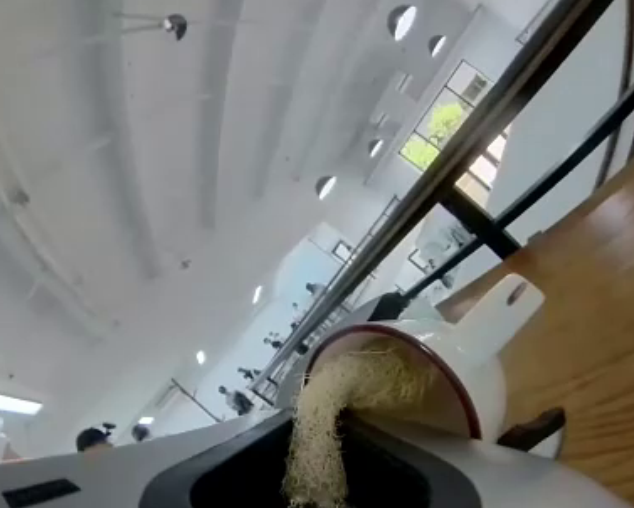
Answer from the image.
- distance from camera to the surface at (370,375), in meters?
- 0.094 meters
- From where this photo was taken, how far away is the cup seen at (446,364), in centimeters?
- 6.6 centimeters
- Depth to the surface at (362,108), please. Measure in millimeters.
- 5429 millimeters
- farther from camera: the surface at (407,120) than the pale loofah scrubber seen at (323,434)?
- yes
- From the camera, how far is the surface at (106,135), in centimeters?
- 211.0 centimeters
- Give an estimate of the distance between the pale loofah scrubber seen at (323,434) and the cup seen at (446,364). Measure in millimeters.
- 52 millimeters
